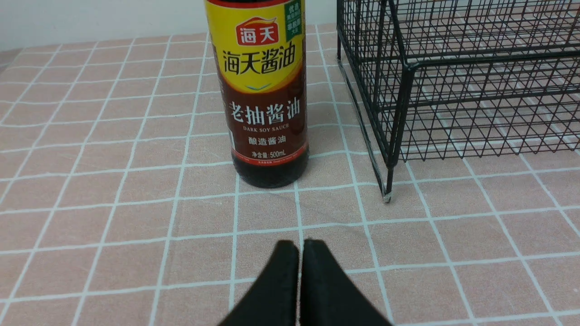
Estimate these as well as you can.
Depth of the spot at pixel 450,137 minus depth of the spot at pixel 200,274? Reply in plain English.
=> By about 9.3 centimeters.
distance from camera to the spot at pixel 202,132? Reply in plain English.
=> Close to 41.2 centimeters.
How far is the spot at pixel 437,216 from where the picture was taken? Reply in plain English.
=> I'd estimate 31.7 centimeters.
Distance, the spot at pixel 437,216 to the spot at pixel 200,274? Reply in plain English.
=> My estimate is 18.3 centimeters.
